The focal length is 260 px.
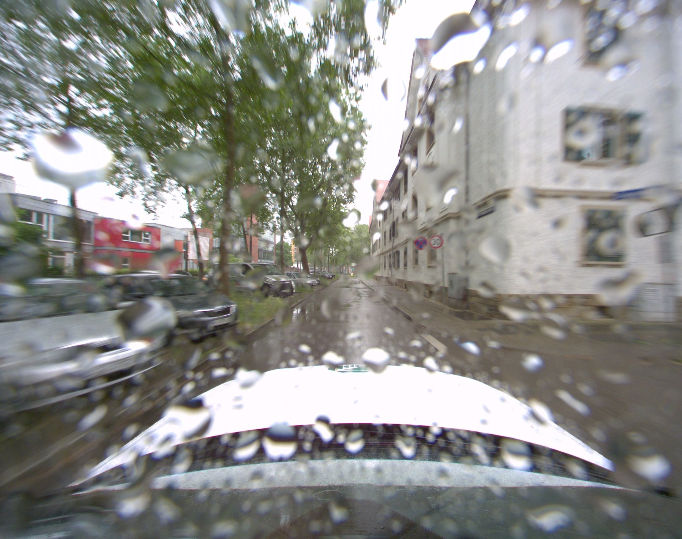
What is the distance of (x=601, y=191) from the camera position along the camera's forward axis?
762 cm

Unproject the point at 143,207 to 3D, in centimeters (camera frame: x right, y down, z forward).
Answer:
(-1346, -398, 1694)

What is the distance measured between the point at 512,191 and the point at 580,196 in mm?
2143

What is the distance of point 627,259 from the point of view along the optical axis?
7771mm

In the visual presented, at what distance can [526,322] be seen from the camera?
266 inches

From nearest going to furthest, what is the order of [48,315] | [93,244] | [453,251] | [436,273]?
[48,315] < [453,251] < [436,273] < [93,244]

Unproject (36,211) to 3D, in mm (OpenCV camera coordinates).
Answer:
(-28790, -5192, 23791)

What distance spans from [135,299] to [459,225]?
412 inches

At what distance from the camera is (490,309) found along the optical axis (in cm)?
792

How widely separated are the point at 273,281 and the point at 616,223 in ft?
41.7

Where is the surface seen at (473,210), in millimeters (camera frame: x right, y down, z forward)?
(4622, -2046, 9214)

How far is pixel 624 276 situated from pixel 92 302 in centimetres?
1241

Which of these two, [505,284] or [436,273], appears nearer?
[505,284]

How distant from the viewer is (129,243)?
31139mm

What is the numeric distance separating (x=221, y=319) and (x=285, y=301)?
4.78m

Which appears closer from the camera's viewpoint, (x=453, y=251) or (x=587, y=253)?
(x=587, y=253)

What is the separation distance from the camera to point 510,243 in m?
7.52

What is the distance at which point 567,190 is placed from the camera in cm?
751

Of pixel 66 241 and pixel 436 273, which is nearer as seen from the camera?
pixel 436 273

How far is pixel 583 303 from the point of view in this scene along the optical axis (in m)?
7.53

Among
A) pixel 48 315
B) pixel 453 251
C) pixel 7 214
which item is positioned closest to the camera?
pixel 48 315

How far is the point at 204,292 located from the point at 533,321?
8189mm

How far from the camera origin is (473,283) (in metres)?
9.17
